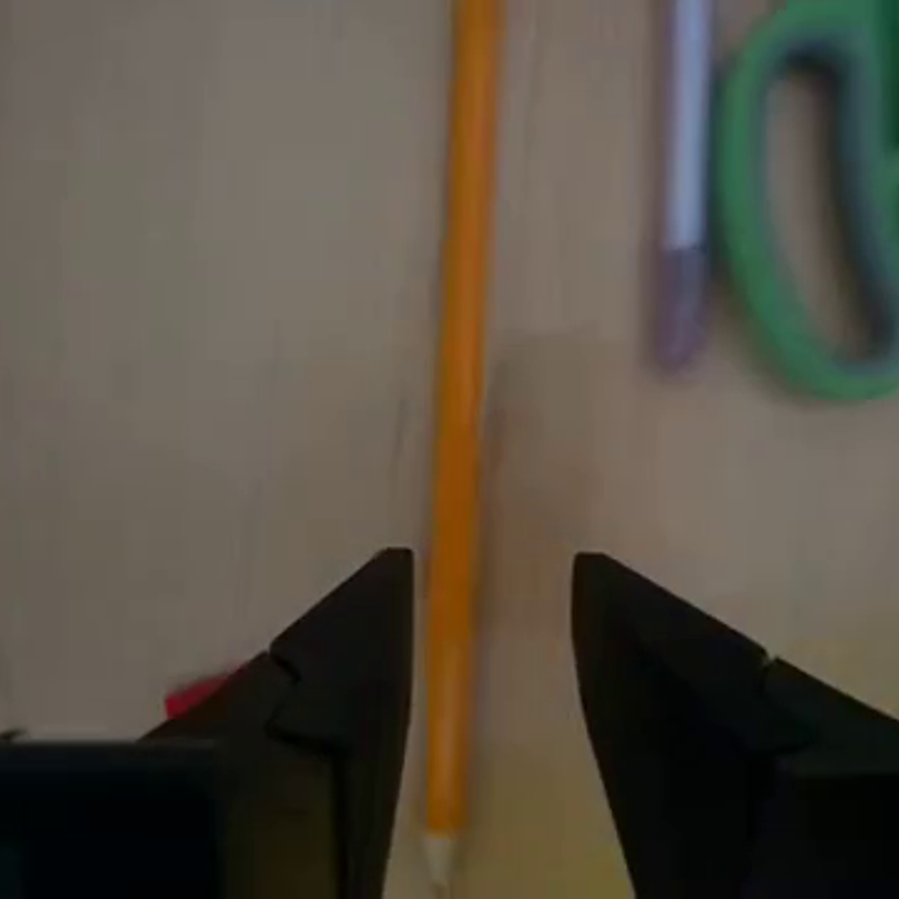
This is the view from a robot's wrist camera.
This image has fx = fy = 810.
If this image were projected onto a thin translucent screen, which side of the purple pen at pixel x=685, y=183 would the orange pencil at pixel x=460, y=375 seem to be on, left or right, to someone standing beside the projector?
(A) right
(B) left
B
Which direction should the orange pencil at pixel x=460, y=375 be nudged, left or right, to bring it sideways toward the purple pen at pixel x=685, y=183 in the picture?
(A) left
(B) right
B
